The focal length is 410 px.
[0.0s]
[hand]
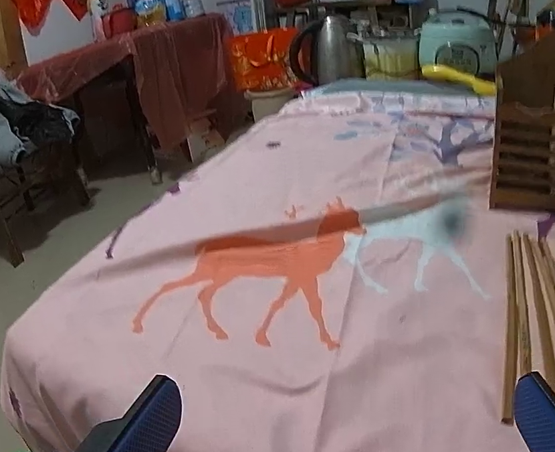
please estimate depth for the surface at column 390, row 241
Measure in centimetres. 37.3 centimetres from the camera.
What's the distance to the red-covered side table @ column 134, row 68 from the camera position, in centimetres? Maybe 158.7 centimetres.
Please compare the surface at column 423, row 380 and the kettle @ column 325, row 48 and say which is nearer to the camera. The surface at column 423, row 380 is the nearer one.
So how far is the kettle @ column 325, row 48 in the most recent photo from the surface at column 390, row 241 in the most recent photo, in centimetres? I'd say 89.1 centimetres.
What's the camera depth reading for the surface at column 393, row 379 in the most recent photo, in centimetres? Somewhere near 24.1 centimetres.
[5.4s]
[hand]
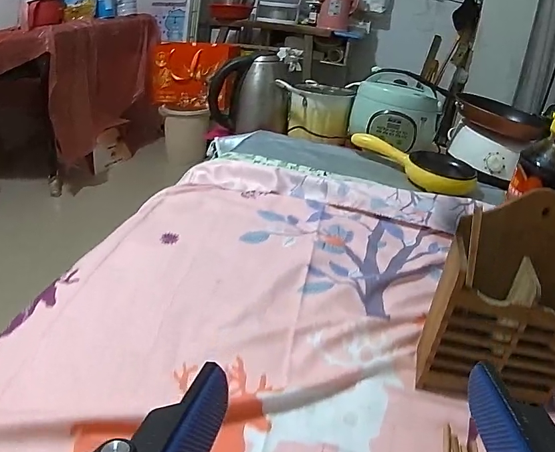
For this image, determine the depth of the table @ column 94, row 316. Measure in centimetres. Approximately 39.6 centimetres.
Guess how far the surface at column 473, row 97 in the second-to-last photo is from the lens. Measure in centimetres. I'd estimate 73.5 centimetres.
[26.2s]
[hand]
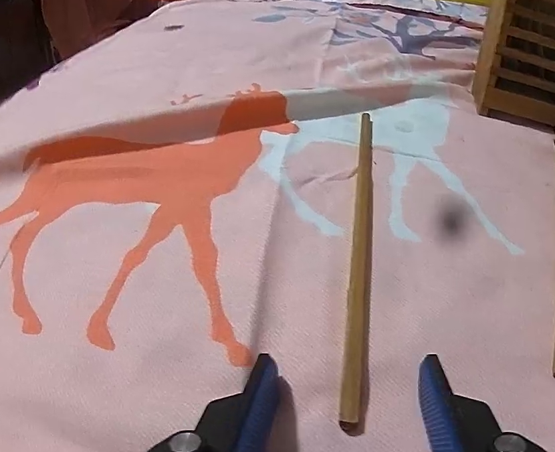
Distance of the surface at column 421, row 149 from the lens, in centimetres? Around 22.6 centimetres.
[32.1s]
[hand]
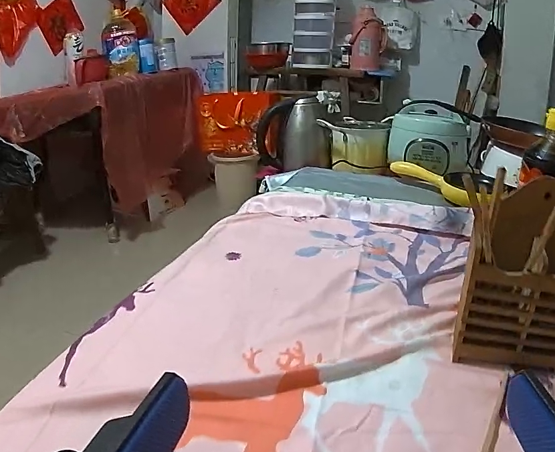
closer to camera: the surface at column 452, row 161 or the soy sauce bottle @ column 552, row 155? The soy sauce bottle @ column 552, row 155 is nearer.
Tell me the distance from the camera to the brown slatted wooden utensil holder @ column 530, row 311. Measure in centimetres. Close to 34.1 centimetres.
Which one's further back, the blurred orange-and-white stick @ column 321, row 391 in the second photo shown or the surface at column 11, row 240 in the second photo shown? The surface at column 11, row 240 in the second photo shown is the farther one.
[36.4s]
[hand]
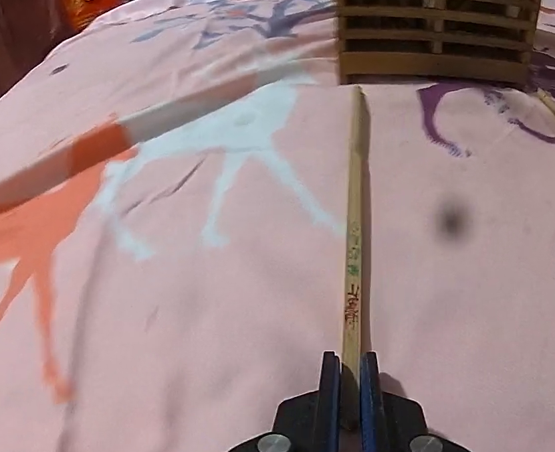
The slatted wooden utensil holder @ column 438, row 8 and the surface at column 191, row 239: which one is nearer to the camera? It's the surface at column 191, row 239.
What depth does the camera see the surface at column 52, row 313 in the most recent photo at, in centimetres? Somewhere near 15.7 centimetres.
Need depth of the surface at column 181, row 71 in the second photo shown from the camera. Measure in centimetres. Maybe 195.7 centimetres.
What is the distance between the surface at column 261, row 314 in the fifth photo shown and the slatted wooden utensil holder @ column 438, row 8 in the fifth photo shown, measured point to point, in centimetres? Estimated: 22.5 centimetres.
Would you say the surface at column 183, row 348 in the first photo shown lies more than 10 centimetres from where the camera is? yes
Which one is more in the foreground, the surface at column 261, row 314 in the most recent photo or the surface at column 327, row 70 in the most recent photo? That's the surface at column 261, row 314 in the most recent photo.
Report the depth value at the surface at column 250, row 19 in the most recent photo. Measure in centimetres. Its depth is about 41.9 centimetres.
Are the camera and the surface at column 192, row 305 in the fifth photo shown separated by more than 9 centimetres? yes
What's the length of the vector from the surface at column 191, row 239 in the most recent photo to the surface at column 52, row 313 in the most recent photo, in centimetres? Estimated: 7.1 centimetres.
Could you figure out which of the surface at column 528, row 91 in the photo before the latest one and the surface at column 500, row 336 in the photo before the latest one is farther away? The surface at column 528, row 91 in the photo before the latest one lies farther out.
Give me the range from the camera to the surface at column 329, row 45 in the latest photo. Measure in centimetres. It's 32.2 centimetres away.
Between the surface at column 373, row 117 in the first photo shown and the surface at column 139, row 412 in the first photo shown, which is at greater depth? Looks like the surface at column 373, row 117 in the first photo shown.
